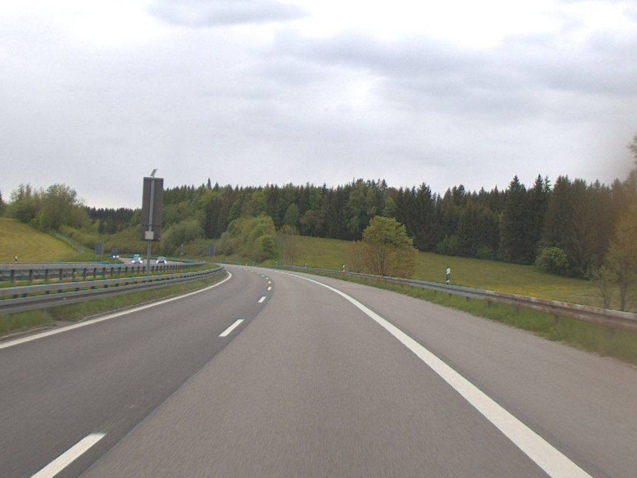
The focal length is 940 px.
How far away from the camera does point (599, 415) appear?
31.1 ft

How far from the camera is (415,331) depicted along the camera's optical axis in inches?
837

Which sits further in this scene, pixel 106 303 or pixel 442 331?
pixel 106 303

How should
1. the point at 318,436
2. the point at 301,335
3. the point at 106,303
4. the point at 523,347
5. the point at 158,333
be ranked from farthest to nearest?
the point at 106,303 > the point at 158,333 > the point at 301,335 > the point at 523,347 > the point at 318,436

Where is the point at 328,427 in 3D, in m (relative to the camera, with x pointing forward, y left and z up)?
(8.79, -0.09, -1.69)

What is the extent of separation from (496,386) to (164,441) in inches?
198

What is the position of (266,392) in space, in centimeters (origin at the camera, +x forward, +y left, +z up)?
(1127, 62, -176)

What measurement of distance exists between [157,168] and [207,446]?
142 ft

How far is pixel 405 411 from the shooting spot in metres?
9.75

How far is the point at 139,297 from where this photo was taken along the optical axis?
34.3 m

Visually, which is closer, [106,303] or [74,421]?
[74,421]

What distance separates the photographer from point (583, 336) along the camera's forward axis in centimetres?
1837

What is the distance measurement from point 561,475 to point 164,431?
368 centimetres

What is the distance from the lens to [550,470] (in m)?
6.86

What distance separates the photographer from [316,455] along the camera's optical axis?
7525mm

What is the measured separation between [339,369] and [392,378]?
136 cm

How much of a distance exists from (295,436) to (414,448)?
1195mm

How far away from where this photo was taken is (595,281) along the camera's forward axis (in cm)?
3400

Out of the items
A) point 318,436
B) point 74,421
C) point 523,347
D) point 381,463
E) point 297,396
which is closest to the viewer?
point 381,463

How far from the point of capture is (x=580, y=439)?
807 centimetres

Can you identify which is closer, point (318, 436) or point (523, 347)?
point (318, 436)

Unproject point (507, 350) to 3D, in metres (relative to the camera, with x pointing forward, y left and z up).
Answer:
(16.70, -3.39, -1.90)

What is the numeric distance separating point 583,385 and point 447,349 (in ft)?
16.3
